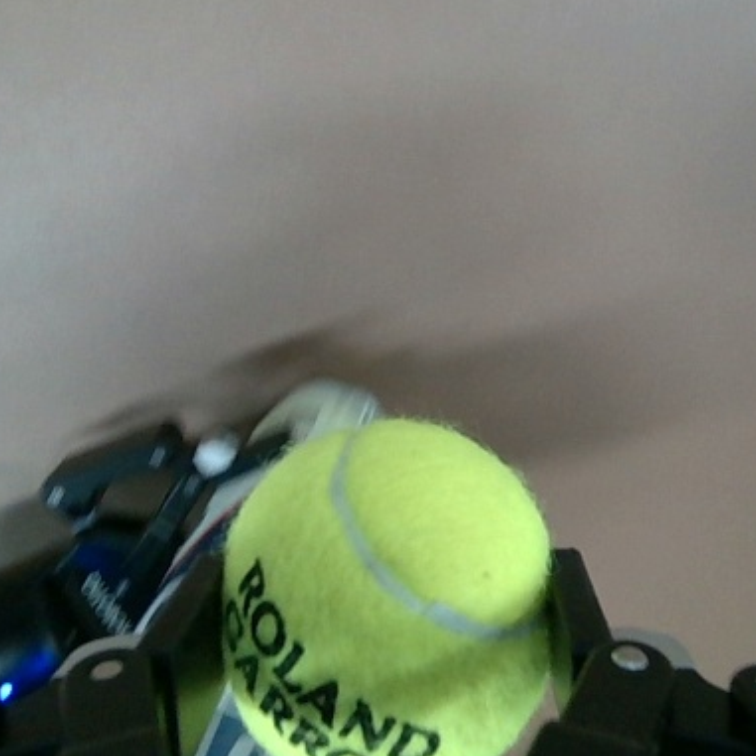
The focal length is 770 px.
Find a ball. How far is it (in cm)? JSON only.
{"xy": [391, 598], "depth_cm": 12.5}
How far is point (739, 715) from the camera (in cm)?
10.2
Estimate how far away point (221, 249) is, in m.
0.390
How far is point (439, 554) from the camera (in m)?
0.129
